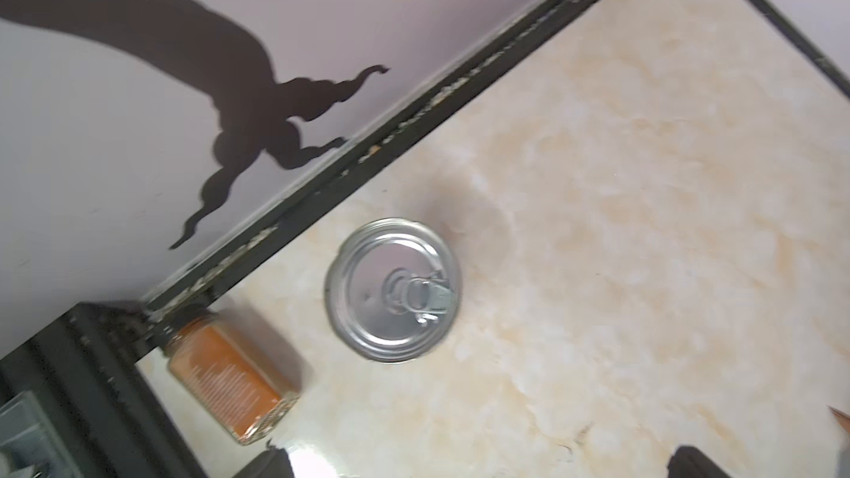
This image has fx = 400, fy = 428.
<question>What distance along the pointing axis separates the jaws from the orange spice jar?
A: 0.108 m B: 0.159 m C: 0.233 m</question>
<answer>B</answer>
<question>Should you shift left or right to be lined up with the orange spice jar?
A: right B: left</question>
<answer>B</answer>
